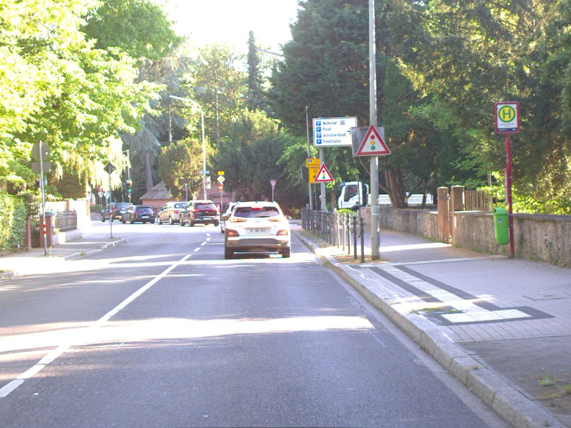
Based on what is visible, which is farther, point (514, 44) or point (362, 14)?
point (362, 14)

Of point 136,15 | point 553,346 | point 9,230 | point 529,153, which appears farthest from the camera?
point 136,15

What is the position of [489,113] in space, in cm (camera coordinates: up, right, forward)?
(239, 486, 2925)

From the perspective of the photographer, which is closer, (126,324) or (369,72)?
(126,324)

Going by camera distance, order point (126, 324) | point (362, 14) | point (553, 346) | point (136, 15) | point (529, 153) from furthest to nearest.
point (362, 14) > point (136, 15) > point (529, 153) > point (126, 324) > point (553, 346)

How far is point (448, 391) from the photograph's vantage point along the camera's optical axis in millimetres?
10147

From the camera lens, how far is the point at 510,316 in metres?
14.3

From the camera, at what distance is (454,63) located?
3197 cm

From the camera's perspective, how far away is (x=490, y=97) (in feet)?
99.5

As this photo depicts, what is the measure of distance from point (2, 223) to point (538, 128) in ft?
52.1

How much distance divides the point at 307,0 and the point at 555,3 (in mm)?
33290

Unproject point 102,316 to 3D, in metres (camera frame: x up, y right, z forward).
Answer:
(-1.42, -2.55, 17.05)

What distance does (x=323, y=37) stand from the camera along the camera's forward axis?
56.7 m

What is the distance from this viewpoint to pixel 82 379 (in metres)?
11.0

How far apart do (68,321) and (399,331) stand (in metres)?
4.65

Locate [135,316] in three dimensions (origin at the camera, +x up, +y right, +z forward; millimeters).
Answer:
(-1417, -2086, 17003)

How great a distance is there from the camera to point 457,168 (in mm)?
48959

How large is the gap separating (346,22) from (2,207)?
24104 millimetres

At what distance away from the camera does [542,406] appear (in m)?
8.67

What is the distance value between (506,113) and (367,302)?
433 inches

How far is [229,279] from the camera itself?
24.8 metres

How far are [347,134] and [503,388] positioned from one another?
42.1 metres

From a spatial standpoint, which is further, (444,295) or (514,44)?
(514,44)
